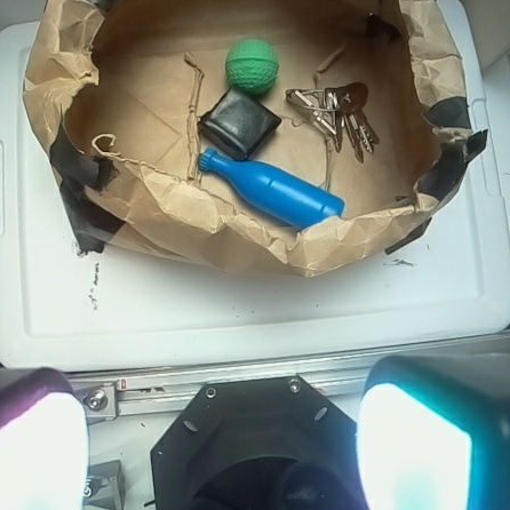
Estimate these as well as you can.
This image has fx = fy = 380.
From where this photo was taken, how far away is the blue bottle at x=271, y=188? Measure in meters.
0.271 meters.
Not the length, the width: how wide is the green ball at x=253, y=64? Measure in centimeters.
3.9 centimeters.
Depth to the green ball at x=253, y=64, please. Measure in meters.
0.269 meters.
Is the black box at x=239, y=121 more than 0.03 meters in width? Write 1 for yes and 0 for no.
1
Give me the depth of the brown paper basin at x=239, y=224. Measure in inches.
7.0 inches.
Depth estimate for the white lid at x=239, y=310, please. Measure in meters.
0.288 meters.
